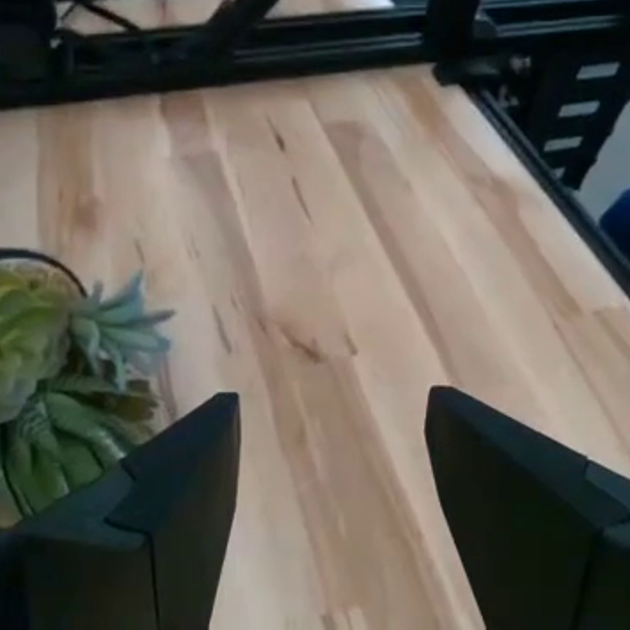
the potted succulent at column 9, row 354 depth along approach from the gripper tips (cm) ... 12.0
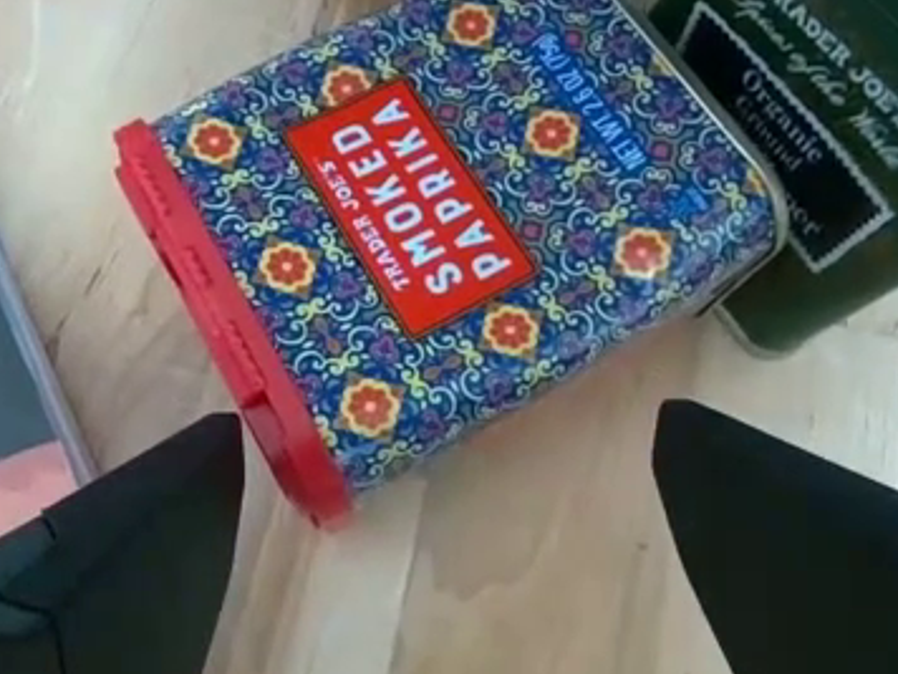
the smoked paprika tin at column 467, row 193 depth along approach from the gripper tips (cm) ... 1.9
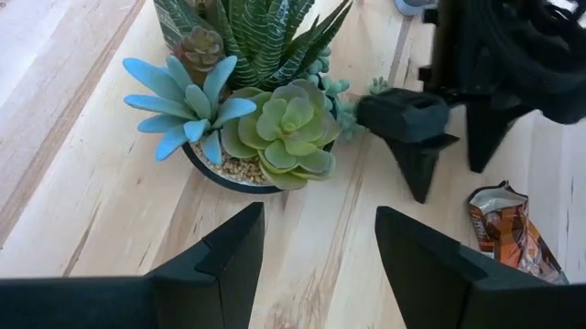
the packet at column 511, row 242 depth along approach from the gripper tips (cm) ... 11.9
